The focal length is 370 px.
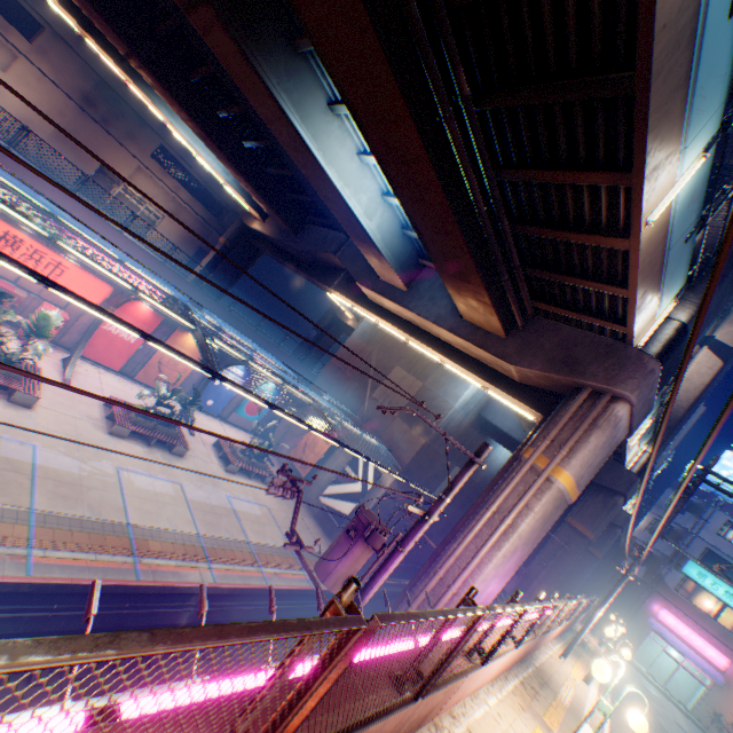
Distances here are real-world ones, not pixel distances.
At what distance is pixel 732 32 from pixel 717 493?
41567mm

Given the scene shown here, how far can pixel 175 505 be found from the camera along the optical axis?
52.1ft

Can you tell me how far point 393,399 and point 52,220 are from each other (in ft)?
70.3

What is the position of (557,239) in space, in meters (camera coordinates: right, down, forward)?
(4.85, -3.22, 9.32)

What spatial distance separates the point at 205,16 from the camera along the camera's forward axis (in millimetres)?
9383

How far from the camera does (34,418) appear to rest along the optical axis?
14.3 metres

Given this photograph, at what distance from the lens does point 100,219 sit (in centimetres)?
1867

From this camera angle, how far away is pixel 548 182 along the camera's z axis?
26.3 feet

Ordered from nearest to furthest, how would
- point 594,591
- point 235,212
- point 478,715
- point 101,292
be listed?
point 478,715, point 101,292, point 594,591, point 235,212

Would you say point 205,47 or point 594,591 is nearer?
point 205,47

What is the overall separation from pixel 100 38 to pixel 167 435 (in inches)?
824

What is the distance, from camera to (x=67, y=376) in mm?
18031

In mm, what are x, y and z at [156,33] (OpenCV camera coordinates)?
(-9166, -14511, 15984)

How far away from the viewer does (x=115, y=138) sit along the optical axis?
108ft

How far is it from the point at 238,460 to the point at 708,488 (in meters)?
41.6

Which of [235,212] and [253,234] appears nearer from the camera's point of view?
[253,234]

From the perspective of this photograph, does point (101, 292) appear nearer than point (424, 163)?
No

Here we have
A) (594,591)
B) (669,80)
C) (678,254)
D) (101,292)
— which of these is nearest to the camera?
(669,80)

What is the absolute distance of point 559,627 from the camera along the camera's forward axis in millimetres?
15109

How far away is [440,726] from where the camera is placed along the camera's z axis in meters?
5.53

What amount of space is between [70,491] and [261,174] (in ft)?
60.2

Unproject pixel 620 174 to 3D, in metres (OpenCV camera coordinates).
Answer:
(4.75, -3.59, 6.86)

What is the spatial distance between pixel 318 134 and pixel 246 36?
2.90m
